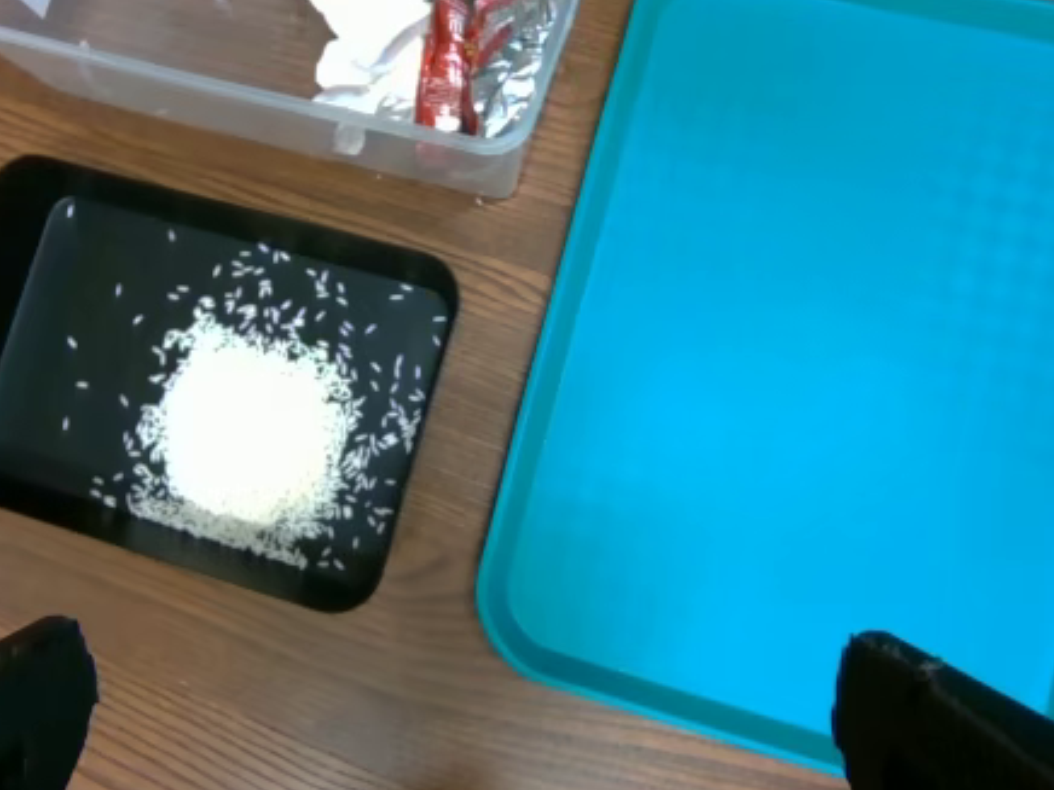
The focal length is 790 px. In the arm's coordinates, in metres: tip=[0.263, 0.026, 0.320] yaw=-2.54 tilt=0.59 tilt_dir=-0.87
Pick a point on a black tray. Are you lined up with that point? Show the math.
Black tray: pixel (15, 433)
Spot straight below the gripper: (508, 527)
Gap right in the image: about -0.283 m
Gap up in the image: about 0.050 m
Image right, in the arm's axes = (cos(yaw), sin(yaw)) = (cos(-2.54), sin(-2.54)) = (-0.824, -0.566)
Image up, in the arm's axes = (-sin(yaw), cos(yaw)) = (0.566, -0.824)
Move = gap right * image right + gap up * image up = -0.283 * (-0.824, -0.566) + 0.050 * (0.566, -0.824) = (0.261, 0.119) m
New position = tip + move = (0.263, 0.026) + (0.261, 0.119) = (0.524, 0.145) m
Length of the move = sqrt(0.261^2 + 0.119^2) = 0.287 m
Lined up (within 0.02 m)? 0.287 >= 0.02, so no
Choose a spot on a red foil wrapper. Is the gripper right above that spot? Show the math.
Red foil wrapper: pixel (450, 95)
Spot straight below the gripper: (508, 527)
Gap right in the image: about -0.028 m
Gap up in the image: about 0.221 m
Image right, in the arm's axes = (cos(yaw), sin(yaw)) = (cos(-2.54), sin(-2.54)) = (-0.824, -0.566)
Image up, in the arm's axes = (-sin(yaw), cos(yaw)) = (0.566, -0.824)
Move = gap right * image right + gap up * image up = -0.028 * (-0.824, -0.566) + 0.221 * (0.566, -0.824) = (0.148, -0.166) m
New position = tip + move = (0.263, 0.026) + (0.148, -0.166) = (0.411, -0.140) m
Length of the move = sqrt(0.148^2 + (-0.166)^2) = 0.222 m
Lined up (within 0.02 m)? 0.222 >= 0.02, so no
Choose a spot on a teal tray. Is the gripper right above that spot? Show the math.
Teal tray: pixel (842, 416)
Spot straight below the gripper: (508, 527)
Gap right in the image: about 0.175 m
Gap up in the image: about 0.058 m
Image right, in the arm's axes = (cos(yaw), sin(yaw)) = (cos(-2.54), sin(-2.54)) = (-0.824, -0.566)
Image up, in the arm's axes = (-sin(yaw), cos(yaw)) = (0.566, -0.824)
Move = gap right * image right + gap up * image up = 0.175 * (-0.824, -0.566) + 0.058 * (0.566, -0.824) = (-0.111, -0.147) m
New position = tip + move = (0.263, 0.026) + (-0.111, -0.147) = (0.152, -0.121) m
Length of the move = sqrt((-0.111)^2 + (-0.147)^2) = 0.184 m
Lined up (within 0.02 m)? 0.184 >= 0.02, so no
